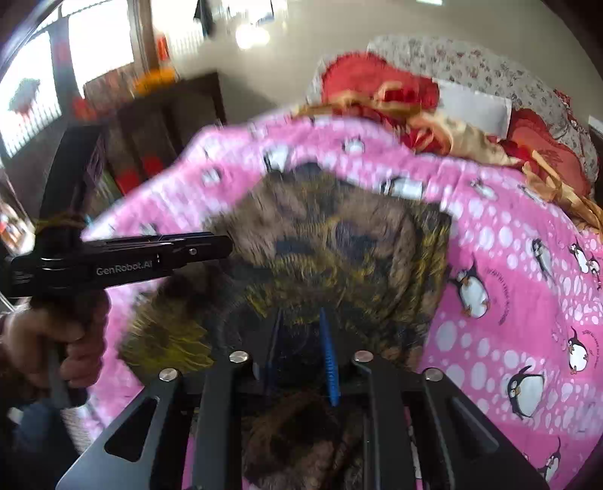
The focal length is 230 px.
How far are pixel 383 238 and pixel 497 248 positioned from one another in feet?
0.411

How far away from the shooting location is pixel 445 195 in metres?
0.214

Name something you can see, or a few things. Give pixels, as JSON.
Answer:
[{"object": "window", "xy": [34, 94]}]

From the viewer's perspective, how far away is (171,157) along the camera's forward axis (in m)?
1.960

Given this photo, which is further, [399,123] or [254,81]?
[254,81]

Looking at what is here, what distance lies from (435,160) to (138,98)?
5.134 ft

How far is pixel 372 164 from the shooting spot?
26.5 centimetres

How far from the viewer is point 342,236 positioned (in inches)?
8.41

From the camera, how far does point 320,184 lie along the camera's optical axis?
0.267 metres

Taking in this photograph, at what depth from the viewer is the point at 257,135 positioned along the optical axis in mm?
379

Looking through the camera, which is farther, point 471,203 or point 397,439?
point 471,203

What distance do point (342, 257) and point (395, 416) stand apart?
0.154m

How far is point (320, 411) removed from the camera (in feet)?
0.371

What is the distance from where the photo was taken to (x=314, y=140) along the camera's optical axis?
1.082 ft

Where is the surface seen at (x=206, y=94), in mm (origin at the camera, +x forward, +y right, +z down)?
(1349, -727, -1198)

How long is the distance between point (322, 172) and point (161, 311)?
232 mm

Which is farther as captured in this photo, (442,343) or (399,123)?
(399,123)

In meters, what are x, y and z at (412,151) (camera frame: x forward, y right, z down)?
(0.298, 0.167, -0.153)
